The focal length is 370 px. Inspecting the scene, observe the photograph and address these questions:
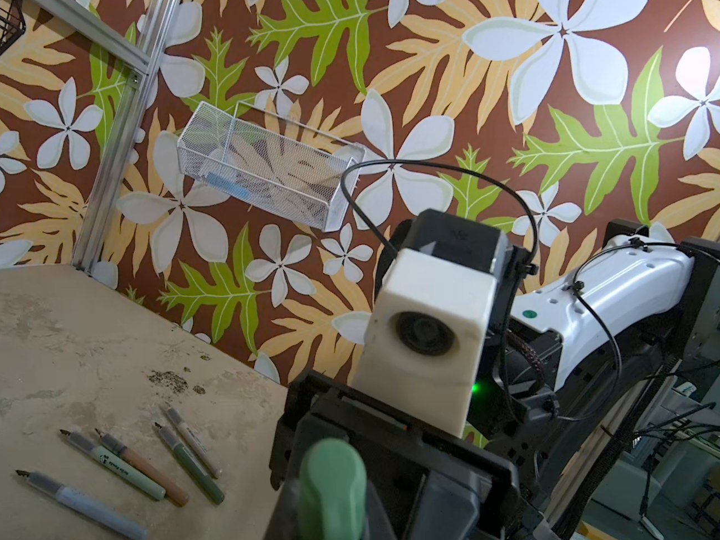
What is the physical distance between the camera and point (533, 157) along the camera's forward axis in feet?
2.15

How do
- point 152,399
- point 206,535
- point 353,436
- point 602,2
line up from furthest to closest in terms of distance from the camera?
point 602,2, point 152,399, point 206,535, point 353,436

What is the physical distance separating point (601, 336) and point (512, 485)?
0.23 meters

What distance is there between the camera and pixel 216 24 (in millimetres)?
691

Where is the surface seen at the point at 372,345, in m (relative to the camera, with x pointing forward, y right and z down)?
(0.123, 0.004, 0.023)

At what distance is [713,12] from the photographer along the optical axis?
0.62 m

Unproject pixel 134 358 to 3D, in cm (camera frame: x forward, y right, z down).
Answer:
(51.2, -33.0, 12.1)

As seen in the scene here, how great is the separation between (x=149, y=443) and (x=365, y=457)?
36.1 cm

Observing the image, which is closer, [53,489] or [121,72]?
[53,489]

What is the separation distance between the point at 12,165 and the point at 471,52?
0.74 meters

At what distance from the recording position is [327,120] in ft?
2.24

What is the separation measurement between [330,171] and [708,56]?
0.59 meters

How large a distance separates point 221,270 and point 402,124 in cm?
42.4

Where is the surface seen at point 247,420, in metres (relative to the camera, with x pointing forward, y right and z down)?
(0.516, -0.164, 0.203)

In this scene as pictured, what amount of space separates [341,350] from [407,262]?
2.042 feet

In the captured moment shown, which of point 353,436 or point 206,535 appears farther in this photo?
point 206,535

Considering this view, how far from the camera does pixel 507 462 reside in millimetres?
156

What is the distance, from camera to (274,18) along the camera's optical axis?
26.74 inches

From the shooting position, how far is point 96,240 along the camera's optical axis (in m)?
0.73

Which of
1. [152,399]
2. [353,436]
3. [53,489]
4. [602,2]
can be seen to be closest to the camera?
[353,436]

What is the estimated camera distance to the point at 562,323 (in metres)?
0.31

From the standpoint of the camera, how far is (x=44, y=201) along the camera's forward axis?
0.61m

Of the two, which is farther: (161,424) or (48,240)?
(48,240)
